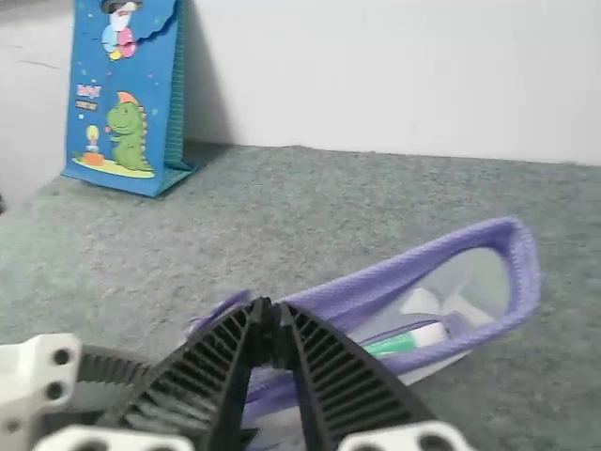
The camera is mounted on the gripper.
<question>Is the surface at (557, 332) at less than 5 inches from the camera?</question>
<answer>nope</answer>
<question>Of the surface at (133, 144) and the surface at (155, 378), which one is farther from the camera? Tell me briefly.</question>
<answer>It's the surface at (133, 144).</answer>
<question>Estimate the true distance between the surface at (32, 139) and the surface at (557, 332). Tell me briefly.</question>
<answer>Estimated: 37.3 inches.</answer>
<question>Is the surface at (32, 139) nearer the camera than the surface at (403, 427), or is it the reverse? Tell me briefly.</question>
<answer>It's the surface at (403, 427).</answer>
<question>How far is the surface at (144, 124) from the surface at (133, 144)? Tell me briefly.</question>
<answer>I get 1.3 inches.</answer>
